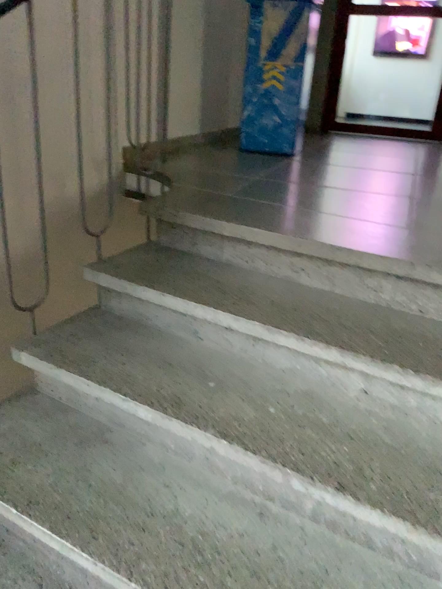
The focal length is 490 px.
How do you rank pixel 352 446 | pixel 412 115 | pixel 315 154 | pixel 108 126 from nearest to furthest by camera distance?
pixel 352 446 < pixel 108 126 < pixel 315 154 < pixel 412 115

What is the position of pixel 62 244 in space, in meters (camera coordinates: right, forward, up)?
(-0.72, 2.24, 0.20)

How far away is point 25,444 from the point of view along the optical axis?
1.34 meters

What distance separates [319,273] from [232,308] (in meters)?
0.35

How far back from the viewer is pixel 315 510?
1.11 m

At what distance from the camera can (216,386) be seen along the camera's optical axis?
4.44 feet

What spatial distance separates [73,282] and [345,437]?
5.19ft

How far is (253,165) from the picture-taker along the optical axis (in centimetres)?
270

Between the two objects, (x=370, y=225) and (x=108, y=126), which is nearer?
(x=370, y=225)

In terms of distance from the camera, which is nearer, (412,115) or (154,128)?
(154,128)

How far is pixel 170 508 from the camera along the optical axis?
1.17 metres

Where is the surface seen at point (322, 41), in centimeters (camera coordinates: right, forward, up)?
(95, 456, 229)

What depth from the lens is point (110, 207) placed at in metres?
2.57

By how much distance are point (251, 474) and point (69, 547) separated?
44cm

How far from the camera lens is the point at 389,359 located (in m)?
1.23

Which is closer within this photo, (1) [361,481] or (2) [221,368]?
(1) [361,481]

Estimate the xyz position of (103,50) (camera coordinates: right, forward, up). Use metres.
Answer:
(-0.53, 2.25, 1.09)

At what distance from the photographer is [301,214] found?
1821mm

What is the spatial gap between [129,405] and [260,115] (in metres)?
2.29

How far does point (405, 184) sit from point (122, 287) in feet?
5.38

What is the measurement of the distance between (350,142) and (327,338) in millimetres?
3278

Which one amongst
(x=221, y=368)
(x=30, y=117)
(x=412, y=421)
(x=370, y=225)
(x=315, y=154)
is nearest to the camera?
(x=412, y=421)

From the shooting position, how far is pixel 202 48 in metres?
3.25
